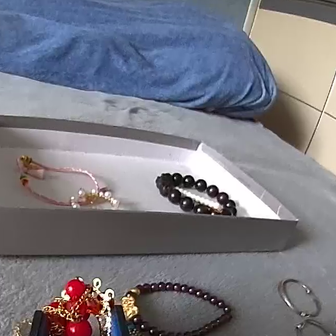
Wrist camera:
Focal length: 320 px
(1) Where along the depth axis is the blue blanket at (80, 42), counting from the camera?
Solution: 88.9 cm.
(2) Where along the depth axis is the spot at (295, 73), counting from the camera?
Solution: 172.6 cm.
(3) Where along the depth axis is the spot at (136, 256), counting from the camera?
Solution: 21.8 cm.
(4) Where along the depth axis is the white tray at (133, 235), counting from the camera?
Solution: 20.6 cm.
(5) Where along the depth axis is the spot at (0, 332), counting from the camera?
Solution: 12.3 cm.
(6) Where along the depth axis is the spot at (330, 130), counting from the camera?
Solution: 151.0 cm.
